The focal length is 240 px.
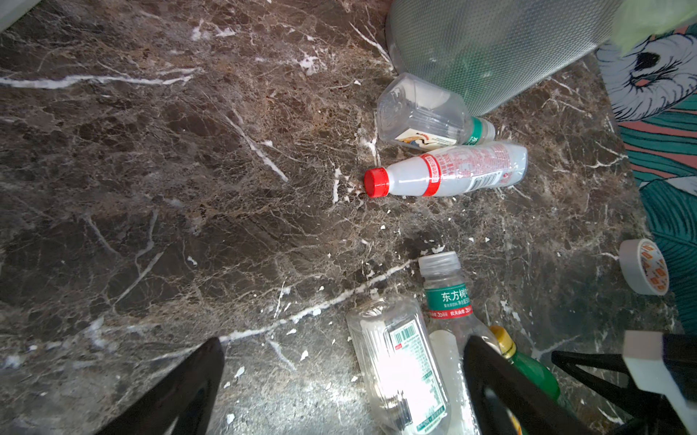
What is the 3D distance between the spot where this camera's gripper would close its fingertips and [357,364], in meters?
0.17

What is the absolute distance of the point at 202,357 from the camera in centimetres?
8.1

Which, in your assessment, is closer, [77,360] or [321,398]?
[77,360]

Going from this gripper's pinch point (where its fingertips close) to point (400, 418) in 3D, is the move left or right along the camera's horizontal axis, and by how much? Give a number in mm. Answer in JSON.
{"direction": "right", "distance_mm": 46}

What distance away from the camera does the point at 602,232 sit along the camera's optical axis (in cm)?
43.5

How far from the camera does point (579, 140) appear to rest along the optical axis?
1.559ft

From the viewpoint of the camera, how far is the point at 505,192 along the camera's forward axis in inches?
14.50

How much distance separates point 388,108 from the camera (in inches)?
11.04

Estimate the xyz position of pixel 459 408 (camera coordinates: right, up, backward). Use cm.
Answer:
(10.2, -16.0, -21.1)

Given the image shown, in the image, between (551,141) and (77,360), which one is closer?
(77,360)

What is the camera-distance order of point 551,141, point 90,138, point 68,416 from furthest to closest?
point 551,141, point 90,138, point 68,416

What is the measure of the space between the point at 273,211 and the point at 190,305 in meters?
0.10

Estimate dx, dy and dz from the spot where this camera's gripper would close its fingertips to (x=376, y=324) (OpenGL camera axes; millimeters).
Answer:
(29, -36, -105)

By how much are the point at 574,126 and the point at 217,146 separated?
2.079 ft

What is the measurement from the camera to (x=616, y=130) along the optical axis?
53.7 centimetres

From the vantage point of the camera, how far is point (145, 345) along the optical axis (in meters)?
0.19

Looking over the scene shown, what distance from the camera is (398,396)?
18.9 cm

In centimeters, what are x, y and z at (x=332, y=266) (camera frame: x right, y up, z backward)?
(-0.9, -5.4, -25.1)

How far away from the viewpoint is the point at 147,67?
0.23m

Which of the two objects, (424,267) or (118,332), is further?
(424,267)

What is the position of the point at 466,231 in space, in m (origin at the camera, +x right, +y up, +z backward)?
(0.166, -0.027, -0.325)

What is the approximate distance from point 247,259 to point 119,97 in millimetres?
175

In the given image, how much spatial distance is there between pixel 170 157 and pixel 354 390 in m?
0.27

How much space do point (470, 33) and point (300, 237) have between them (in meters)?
0.27

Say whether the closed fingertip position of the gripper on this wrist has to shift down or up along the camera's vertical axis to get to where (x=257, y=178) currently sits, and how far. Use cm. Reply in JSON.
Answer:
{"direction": "up", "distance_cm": 8.0}

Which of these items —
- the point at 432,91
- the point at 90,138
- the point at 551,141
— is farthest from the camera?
the point at 551,141

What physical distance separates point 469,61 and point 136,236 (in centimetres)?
36.6
